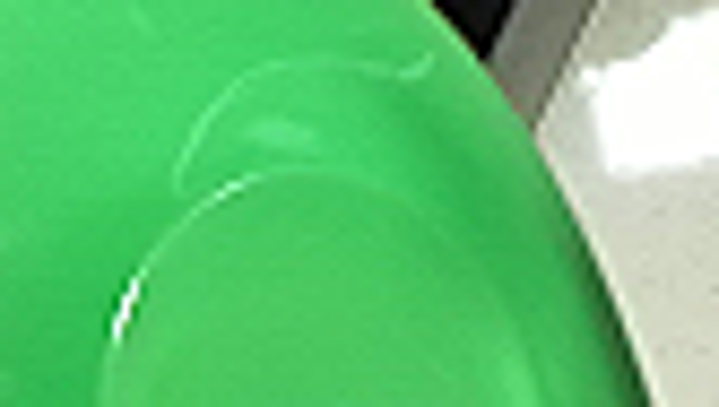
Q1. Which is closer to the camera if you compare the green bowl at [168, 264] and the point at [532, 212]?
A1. point at [532, 212]

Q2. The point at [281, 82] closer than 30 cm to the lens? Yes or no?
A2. yes

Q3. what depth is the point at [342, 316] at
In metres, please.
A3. 0.18

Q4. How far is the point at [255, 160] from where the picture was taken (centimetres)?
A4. 18

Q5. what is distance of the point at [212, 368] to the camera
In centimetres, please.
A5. 19

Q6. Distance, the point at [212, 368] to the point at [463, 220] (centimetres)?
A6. 8

